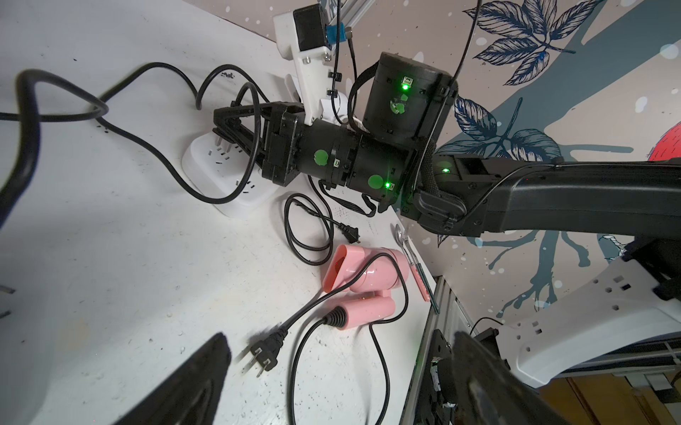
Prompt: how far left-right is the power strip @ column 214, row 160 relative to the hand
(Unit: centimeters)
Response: 14.0 cm left

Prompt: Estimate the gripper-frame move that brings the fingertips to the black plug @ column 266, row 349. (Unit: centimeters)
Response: 7.1 cm left / 13.2 cm down / 8.7 cm forward

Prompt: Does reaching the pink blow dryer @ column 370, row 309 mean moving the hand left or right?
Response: Right

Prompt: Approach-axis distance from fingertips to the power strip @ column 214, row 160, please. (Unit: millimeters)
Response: Approx. 199 mm

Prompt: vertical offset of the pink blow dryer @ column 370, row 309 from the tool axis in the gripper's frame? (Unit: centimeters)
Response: 19.4 cm down

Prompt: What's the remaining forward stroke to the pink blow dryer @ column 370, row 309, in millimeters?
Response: Approx. 187 mm

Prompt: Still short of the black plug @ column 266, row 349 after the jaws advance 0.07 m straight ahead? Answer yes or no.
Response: Yes

